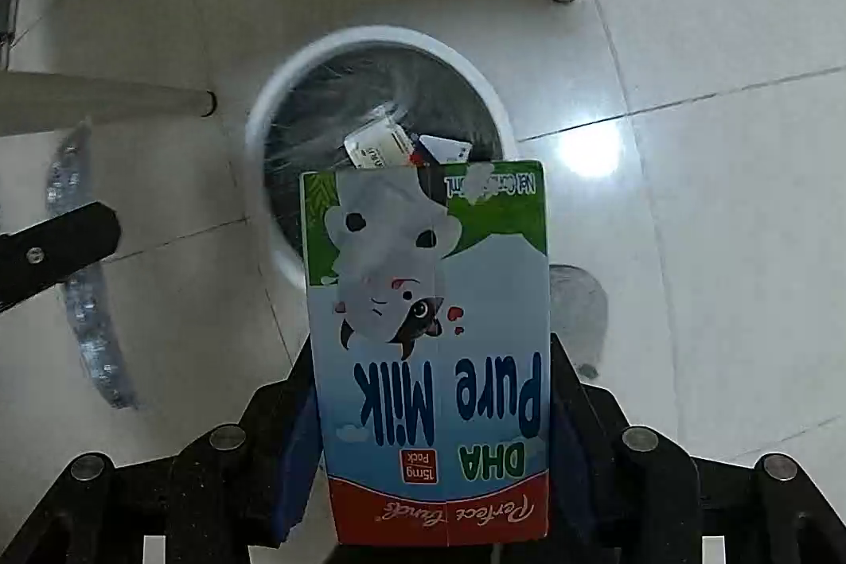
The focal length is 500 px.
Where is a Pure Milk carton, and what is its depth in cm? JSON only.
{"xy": [429, 353], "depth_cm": 9.5}
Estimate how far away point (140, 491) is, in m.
0.064
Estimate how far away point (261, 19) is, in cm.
70.1
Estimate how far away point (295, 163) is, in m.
0.506
